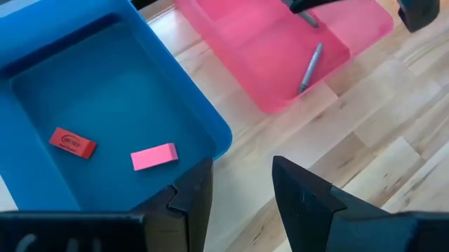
**Question:** I need the approach-axis distance from the fingertips to the pink eraser at pixel column 153, row 157.
**Answer:** 5.4 inches

**Question:** How far am I from the red eraser at pixel column 73, row 143, measured at the fingertips?
**Answer:** 9.5 inches

**Question:** Where's the pink eraser at pixel column 153, row 157 relative to the claw, left or right?
**Answer:** left

